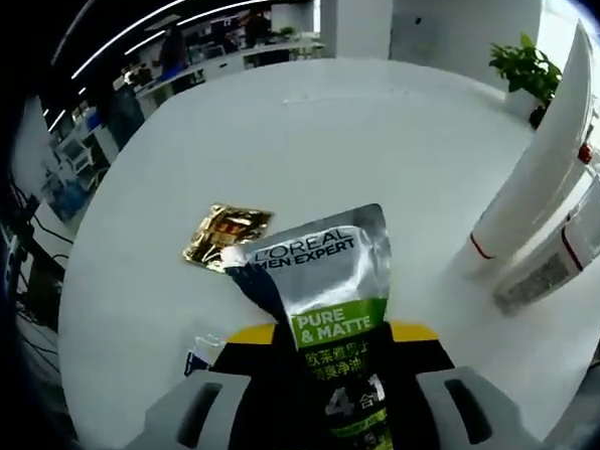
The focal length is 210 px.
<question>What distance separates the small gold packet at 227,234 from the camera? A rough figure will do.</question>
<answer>About 0.18 m from the camera.</answer>
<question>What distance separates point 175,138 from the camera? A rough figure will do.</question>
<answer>About 0.34 m from the camera.</answer>
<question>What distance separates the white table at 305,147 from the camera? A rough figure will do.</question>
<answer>About 0.24 m from the camera.</answer>
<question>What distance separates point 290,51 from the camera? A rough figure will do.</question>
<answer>About 2.17 m from the camera.</answer>
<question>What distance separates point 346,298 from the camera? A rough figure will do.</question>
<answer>About 0.11 m from the camera.</answer>
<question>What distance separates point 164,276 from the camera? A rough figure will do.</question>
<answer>About 0.16 m from the camera.</answer>
